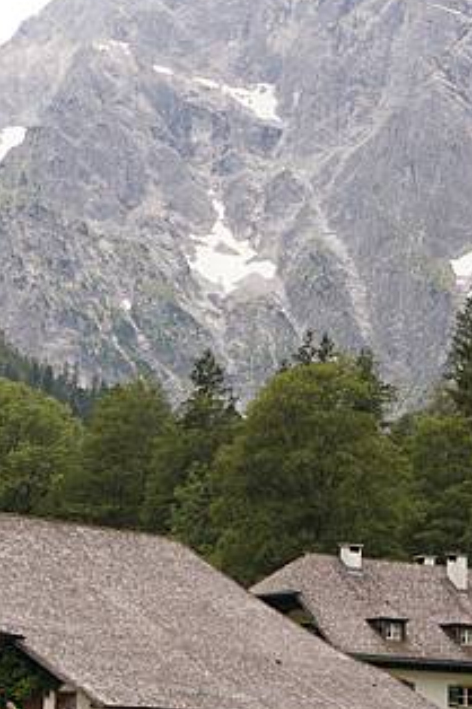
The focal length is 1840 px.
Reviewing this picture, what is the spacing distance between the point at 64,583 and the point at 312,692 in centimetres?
941

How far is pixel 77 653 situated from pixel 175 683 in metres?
3.33

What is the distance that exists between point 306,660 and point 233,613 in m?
3.43

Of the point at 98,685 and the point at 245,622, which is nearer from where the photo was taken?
the point at 98,685

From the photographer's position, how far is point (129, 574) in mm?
67627

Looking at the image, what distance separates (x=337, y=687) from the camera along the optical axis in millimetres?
65078

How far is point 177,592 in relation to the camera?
68.0 m

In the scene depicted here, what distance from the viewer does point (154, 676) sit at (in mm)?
59325

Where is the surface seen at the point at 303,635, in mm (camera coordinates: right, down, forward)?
(2579, 10709, 69906)

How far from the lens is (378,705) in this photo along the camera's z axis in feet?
213

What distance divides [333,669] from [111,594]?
345 inches

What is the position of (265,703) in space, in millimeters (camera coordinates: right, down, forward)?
(971, 11536, 60710)

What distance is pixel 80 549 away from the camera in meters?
67.7

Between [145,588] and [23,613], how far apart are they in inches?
293

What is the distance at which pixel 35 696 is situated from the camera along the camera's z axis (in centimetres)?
5797

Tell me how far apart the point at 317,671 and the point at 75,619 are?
32.1 ft

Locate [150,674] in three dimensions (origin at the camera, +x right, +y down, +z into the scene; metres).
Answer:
(-2.77, 10.32, 59.33)

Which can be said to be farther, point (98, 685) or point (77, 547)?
point (77, 547)

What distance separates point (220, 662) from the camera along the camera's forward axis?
6289 centimetres

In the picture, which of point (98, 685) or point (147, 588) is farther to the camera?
point (147, 588)

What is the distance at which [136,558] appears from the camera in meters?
69.6
